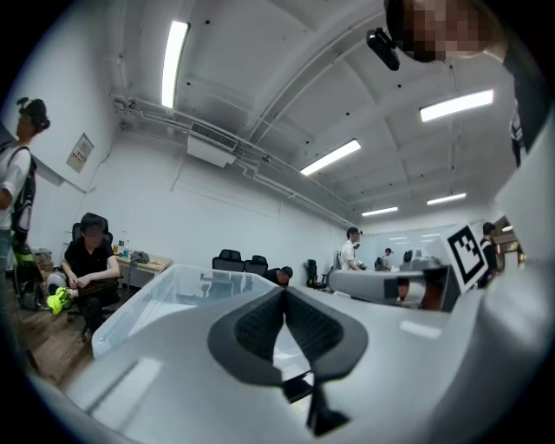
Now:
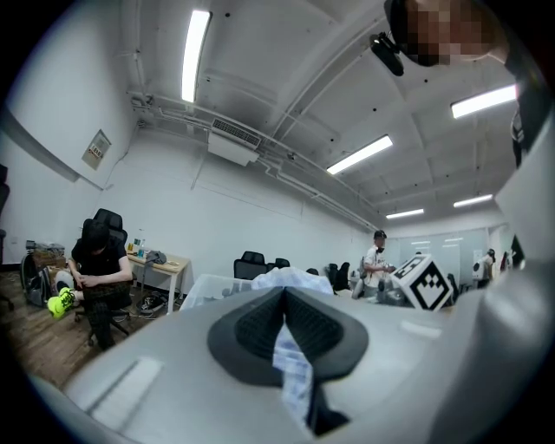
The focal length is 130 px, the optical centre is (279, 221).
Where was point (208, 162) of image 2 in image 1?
[187, 164]
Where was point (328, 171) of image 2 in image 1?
[301, 172]
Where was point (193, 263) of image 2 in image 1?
[175, 262]
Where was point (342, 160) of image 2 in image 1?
[315, 162]
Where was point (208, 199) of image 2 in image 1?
[187, 200]
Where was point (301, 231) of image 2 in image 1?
[278, 230]
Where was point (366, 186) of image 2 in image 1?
[342, 186]
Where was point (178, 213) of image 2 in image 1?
[158, 215]
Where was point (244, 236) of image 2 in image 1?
[222, 234]
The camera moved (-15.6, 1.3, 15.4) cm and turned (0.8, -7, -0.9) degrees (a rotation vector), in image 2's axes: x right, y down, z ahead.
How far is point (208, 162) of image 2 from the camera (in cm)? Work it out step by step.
Same point in image 1: (187, 164)
Lens distortion: too large to triangulate
Depth by eye ≈ 240.9 cm
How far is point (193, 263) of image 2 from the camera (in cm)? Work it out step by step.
Same point in image 1: (175, 262)
Lens distortion: too large to triangulate
Depth by eye ≈ 206.5 cm
